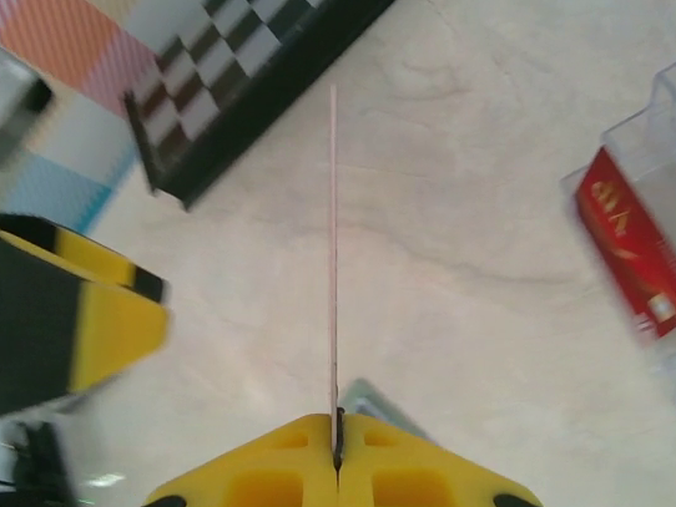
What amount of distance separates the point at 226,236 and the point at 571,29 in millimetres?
305

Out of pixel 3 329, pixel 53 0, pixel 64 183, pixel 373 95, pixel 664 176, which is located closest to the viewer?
pixel 3 329

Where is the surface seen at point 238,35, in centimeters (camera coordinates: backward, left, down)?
(-45.6, 9.3, -20.4)

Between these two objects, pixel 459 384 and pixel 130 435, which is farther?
pixel 130 435

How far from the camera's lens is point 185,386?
40.1 cm

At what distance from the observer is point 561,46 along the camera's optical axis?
0.315m

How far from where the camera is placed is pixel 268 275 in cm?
39.0

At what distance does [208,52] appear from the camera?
0.477 m

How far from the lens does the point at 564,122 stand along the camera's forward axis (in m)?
0.297

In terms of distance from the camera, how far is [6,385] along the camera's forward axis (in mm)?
140

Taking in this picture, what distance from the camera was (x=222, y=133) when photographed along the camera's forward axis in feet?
1.435

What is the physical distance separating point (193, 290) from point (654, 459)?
35.1cm

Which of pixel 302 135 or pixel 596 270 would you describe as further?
pixel 302 135

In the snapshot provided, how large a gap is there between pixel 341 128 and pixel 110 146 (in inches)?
13.72

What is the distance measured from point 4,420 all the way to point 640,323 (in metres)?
0.629

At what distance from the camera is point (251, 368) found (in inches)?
14.52

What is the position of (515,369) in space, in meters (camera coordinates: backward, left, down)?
(-0.266, -0.096, 0.063)

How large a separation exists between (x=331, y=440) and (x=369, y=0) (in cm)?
40.8

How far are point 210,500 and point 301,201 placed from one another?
34.5 cm

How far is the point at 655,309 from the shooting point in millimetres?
220

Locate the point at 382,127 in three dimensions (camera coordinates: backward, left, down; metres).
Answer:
(-0.376, -0.034, -0.096)

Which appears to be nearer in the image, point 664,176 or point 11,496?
point 664,176

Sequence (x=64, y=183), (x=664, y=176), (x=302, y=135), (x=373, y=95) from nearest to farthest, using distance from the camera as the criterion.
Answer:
(x=664, y=176) → (x=373, y=95) → (x=302, y=135) → (x=64, y=183)
